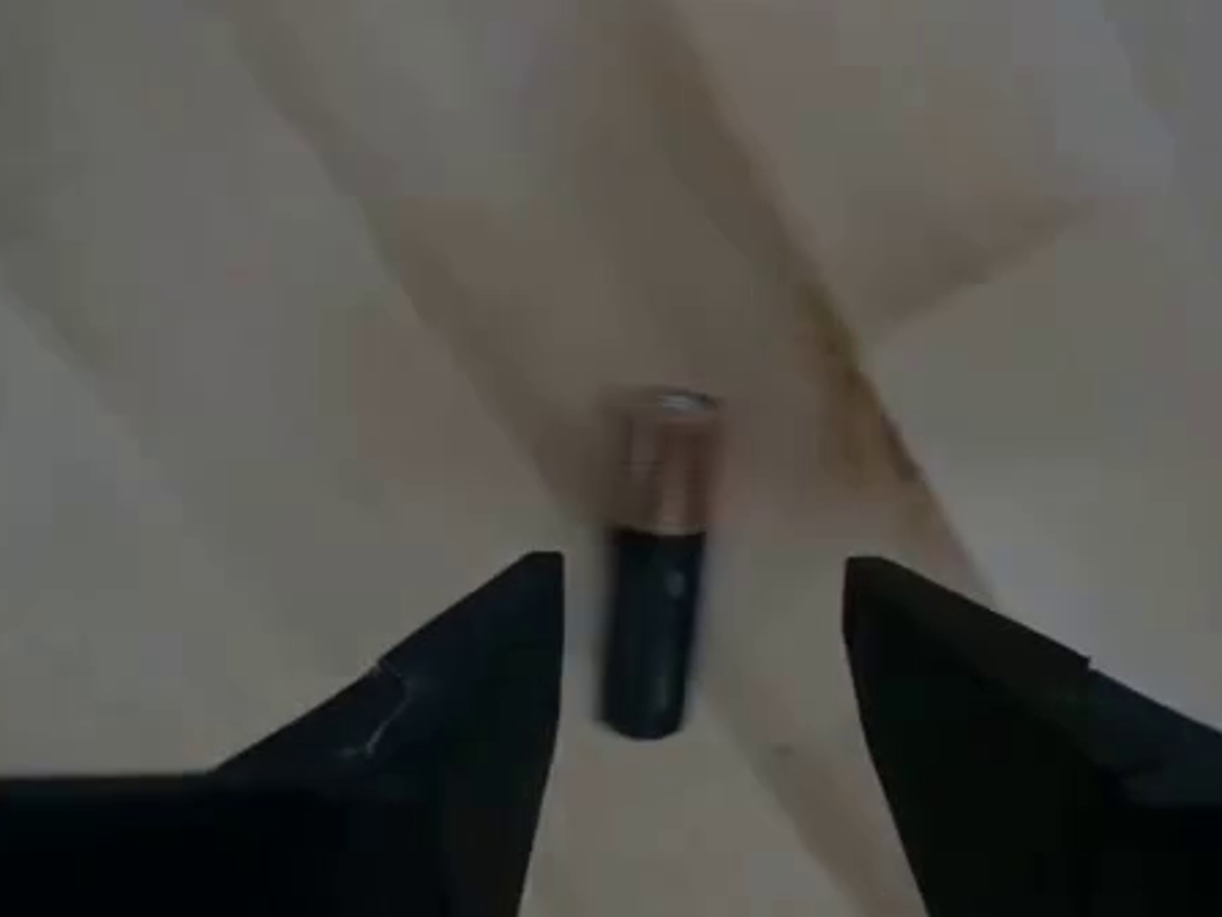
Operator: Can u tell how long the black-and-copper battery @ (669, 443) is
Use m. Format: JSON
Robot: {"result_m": 0.053}
